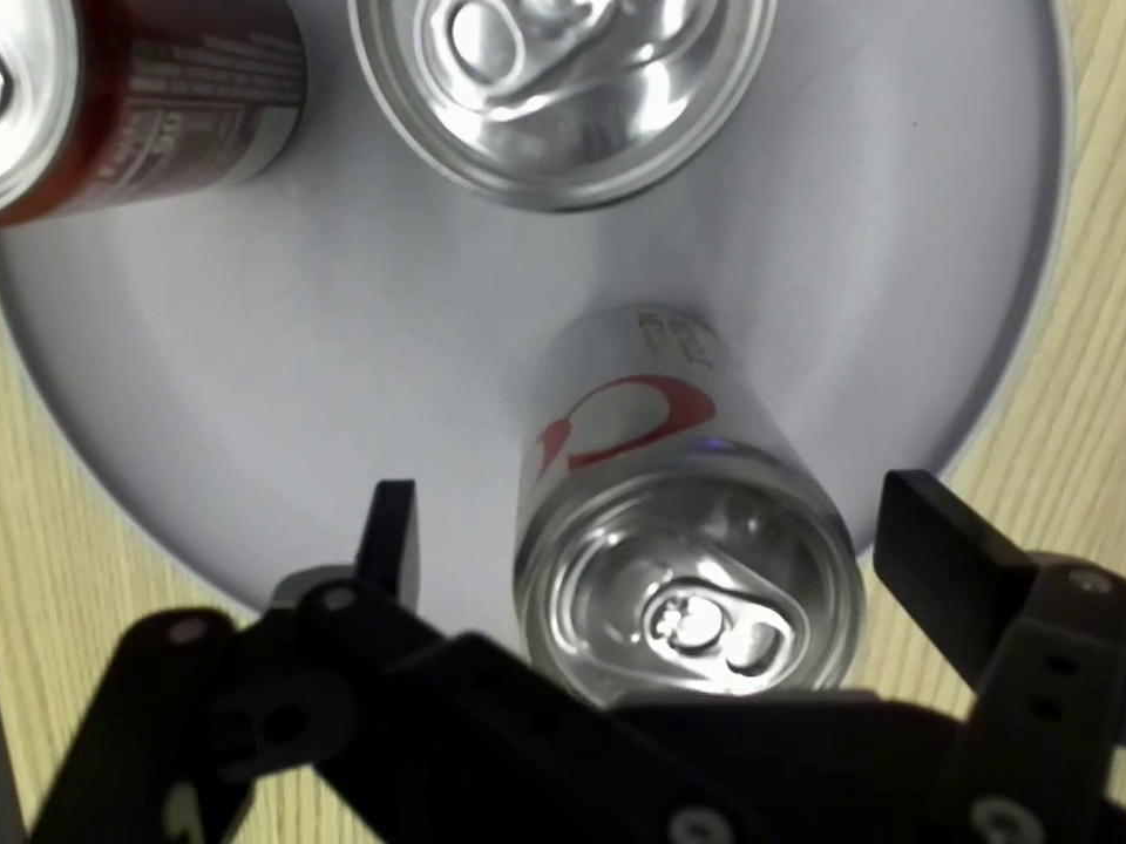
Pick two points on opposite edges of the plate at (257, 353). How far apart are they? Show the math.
True size: about 25.9 cm
Edge pixels: (8, 322), (1028, 322)
Size in the image = 1028 - 8 = 1020 px
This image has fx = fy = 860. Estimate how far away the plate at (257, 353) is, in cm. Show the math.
Depth = focal length * true size / size in the image = 860 * 25.9 / 1020 = 21.8 cm
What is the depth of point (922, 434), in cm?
22.1
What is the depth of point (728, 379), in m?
0.18
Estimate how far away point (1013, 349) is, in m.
0.21
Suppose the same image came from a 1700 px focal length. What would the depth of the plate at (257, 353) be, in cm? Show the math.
Depth = focal length * true size / size in the image = 1700 * 25.9 / 1020 = 43.2 cm
